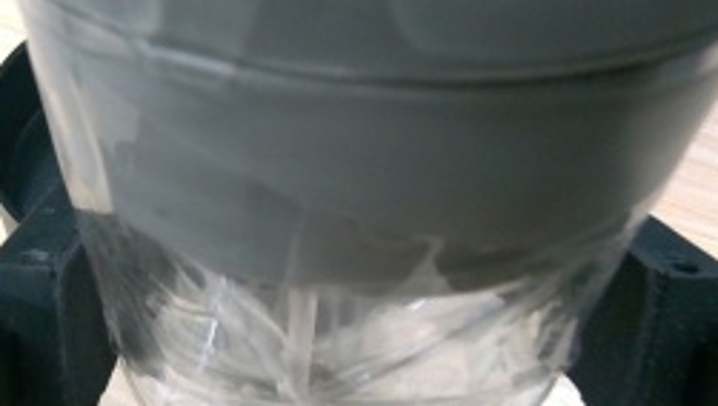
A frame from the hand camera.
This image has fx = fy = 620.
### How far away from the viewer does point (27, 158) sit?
About 0.277 m.

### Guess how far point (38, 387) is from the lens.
About 0.071 m.

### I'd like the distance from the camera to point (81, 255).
About 0.075 m.

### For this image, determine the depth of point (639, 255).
About 0.082 m.

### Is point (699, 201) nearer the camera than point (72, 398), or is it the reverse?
Point (72, 398).

